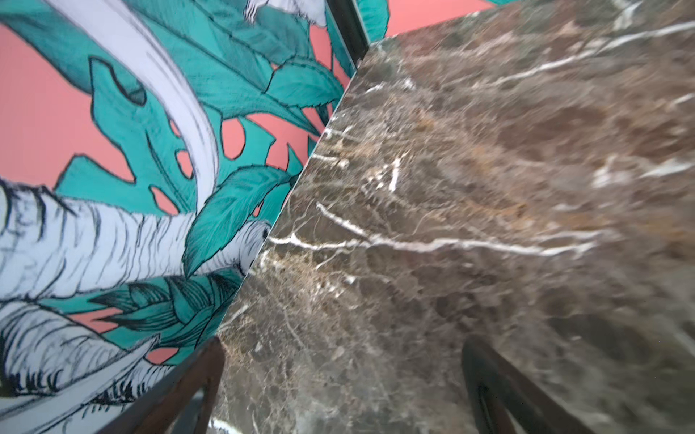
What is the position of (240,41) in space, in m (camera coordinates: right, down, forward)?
(-0.122, -0.194, 0.300)

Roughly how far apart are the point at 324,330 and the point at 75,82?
0.908 ft

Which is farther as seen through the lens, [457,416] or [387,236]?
[387,236]

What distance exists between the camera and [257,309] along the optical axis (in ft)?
0.818

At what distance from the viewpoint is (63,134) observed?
0.194 m

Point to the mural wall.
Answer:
(113, 188)

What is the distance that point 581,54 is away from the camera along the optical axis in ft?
0.713

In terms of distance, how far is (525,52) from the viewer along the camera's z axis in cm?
24.8

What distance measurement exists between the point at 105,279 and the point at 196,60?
224mm

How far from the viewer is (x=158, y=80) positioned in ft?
0.783

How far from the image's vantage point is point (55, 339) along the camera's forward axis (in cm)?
20.7

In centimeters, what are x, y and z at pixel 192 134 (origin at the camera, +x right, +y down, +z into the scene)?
(-16.3, -7.7, 26.9)

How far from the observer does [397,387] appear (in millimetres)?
162

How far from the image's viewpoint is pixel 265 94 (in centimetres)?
33.6

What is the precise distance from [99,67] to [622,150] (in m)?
0.407

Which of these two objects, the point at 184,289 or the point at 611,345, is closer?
the point at 611,345

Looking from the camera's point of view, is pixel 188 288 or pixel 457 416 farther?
pixel 188 288

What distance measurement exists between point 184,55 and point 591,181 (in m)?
0.370
